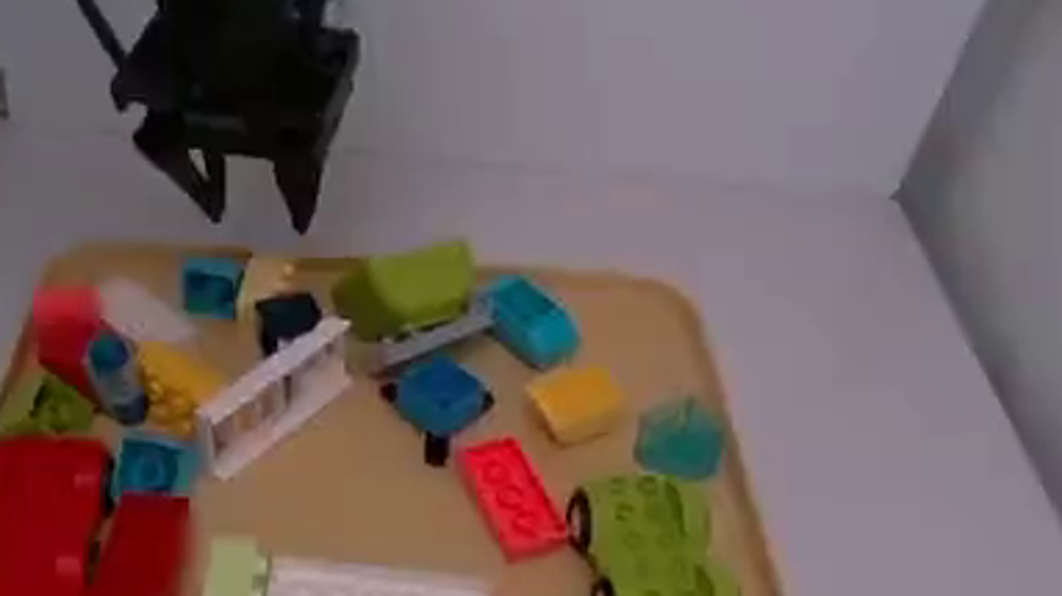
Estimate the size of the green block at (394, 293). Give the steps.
Actual size ~ 7.6 cm
Opposite edges: (337, 307), (472, 275)
Size in pixels = sqrt((472 - 337)**2 + (307 - 275)**2) = 139 px
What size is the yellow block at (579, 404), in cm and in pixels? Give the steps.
Actual size ~ 4.0 cm
Opposite edges: (564, 366), (592, 436)
Size in pixels = sqrt((592 - 564)**2 + (436 - 366)**2) = 75 px
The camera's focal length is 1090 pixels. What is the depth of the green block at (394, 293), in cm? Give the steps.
Depth = focal length * actual size / size in pixels = 1090 * 7.6 / 139 = 59.6 cm
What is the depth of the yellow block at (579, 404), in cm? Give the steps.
Depth = focal length * actual size / size in pixels = 1090 * 4.0 / 75 = 58.1 cm
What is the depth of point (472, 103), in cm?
73.3
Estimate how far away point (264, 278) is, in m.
0.600
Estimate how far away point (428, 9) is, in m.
0.687
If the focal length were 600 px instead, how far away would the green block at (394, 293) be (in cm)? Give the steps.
Depth = focal length * actual size / size in pixels = 600 * 7.6 / 139 = 32.8 cm
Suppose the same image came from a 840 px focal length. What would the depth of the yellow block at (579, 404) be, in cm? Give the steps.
Depth = focal length * actual size / size in pixels = 840 * 4.0 / 75 = 44.8 cm
